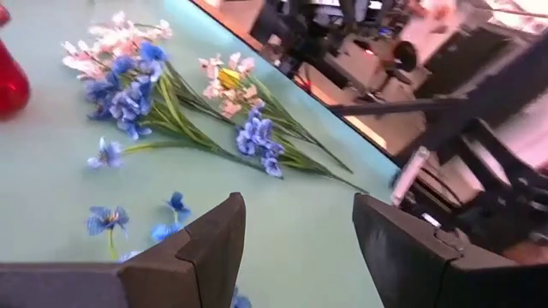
From the camera's view, which way should the stem at [113, 252] be slid if it is meant to get closer to the red vase at [14, 81] sideways: right or left? Return JSON. Answer: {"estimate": "left"}
To slip past the red vase at [14, 81] without contact, should the gripper travel along the left or right part of the frame? Return JSON. Answer: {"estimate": "right"}
Using the usual image convention with the origin at the top-left corner, which has a smaller row index: the red vase at [14, 81] or the stem at [113, 252]? Return JSON. Answer: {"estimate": "the red vase"}
In a right-to-left scan of the image, is the stem at [113, 252] met before or after the midpoint? Return JSON. Answer: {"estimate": "after"}
